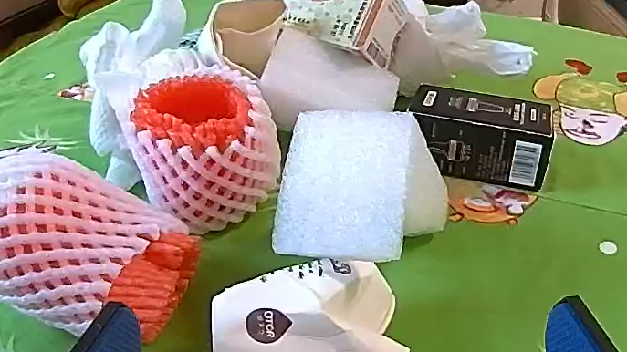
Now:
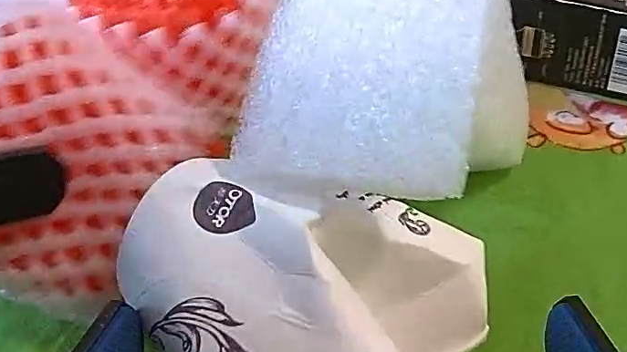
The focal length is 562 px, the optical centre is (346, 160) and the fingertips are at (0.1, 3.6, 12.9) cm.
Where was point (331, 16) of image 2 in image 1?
[321, 161]
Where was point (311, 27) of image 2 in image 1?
[310, 168]
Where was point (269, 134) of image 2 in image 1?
[293, 232]
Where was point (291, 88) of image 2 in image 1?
[302, 206]
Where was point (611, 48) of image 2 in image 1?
[510, 154]
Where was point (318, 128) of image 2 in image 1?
[320, 228]
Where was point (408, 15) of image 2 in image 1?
[364, 160]
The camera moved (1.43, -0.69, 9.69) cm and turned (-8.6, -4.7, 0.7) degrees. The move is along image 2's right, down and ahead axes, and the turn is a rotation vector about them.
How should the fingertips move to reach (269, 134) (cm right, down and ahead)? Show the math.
Match in image 1: (293, 232)
Lens distortion: small
Without the rotation = (293, 232) rotated by (8.6, 4.7, -0.7) degrees = (340, 147)
Shift in x = 340 − 269 = 71 px
Pixels from centre = 340 − 346 = -6 px
Depth = (focal length × move right − pixels from centre × move ahead) ÷ shift = (562 × 1.43 − (-6) × 9.69) ÷ 71 = (803.66 − (-58.14)) ÷ 71 = 861.8 ÷ 71 = 12.1 cm
Right of the camera = (x − centre x) × depth ÷ focal length = (269 − 346) × 12.1 ÷ 562 = -1.7 cm
Down from the camera = (y − centre y) × depth ÷ focal length = (134 − 160) × 12.1 ÷ 562 = -0.6 cm
Offset = (right, down, depth) − fingertips = (-1.7, -0.6, 12.1) − (0.1, 3.6, 12.9) = (-1.8, -4.2, -0.8) cm
Would closing now pinch that exact spot? no
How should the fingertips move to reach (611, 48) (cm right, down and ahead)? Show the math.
Match in image 1: (510, 154)
Lens distortion: too large to triangulate
Depth by eye ≈ 19.1 cm
Right of the camera ≈ 9.9 cm
Down from the camera ≈ -4.2 cm
Offset = (right, down, depth) − fingertips = (9.9, -4.2, 19.1) − (0.1, 3.6, 12.9) = (9.8, -7.8, 6.2) cm
Would closing now pinch that exact spot? no
